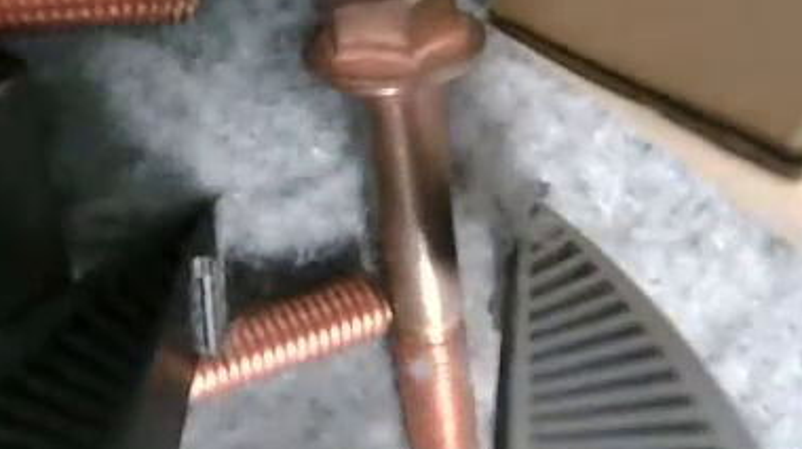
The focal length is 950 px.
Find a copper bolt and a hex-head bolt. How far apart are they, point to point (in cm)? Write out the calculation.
Copper bolt: at (321, 323), depth ≈ 11.6 cm
Hex-head bolt: at (393, 38), depth ≈ 10.1 cm
Difference in the image plane ≈ 3.5 cm
Depth difference = 11.6 − 10.1 = 1.5 cm
Total distance = √(difference in the image plane² + depth difference²) = √(3.5² + 1.5²) = 3.8 cm
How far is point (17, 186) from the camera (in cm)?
9.6
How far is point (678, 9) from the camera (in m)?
0.090
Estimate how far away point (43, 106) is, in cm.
10.5
